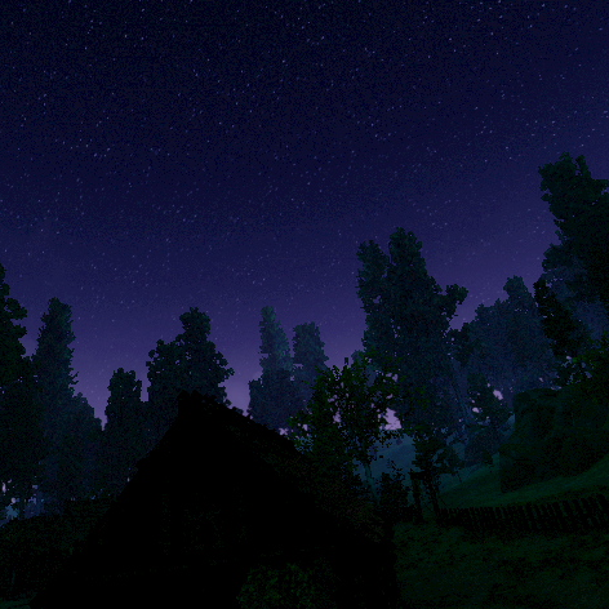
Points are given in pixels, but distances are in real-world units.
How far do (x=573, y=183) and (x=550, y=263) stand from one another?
14651mm

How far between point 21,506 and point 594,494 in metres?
86.4

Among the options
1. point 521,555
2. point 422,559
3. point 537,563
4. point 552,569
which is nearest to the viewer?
point 552,569

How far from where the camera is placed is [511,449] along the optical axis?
157 feet

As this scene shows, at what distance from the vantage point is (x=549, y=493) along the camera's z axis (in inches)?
1361

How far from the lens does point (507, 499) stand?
124 ft

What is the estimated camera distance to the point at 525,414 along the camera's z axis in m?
61.6

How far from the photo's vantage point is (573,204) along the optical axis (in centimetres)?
7893

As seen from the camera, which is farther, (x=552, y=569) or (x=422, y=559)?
(x=422, y=559)

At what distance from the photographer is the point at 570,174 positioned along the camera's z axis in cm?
7986

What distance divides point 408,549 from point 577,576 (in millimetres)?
12782

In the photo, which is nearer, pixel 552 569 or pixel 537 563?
pixel 552 569

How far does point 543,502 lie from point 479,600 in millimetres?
16191

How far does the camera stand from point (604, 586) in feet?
43.7

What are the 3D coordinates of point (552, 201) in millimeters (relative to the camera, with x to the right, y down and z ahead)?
(47490, -19028, 82261)

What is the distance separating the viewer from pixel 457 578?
18.8 meters

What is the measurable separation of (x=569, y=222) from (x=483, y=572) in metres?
76.7

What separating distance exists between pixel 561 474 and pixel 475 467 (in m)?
37.4

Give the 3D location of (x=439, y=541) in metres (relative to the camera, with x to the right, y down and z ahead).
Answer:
(8.28, 14.64, 24.38)

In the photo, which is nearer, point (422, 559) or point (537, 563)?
point (537, 563)

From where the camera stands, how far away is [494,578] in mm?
17369

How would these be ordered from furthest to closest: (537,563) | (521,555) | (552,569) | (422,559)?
(422,559), (521,555), (537,563), (552,569)

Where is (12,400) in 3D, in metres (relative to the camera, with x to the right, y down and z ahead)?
(-52.64, 17.65, 71.80)
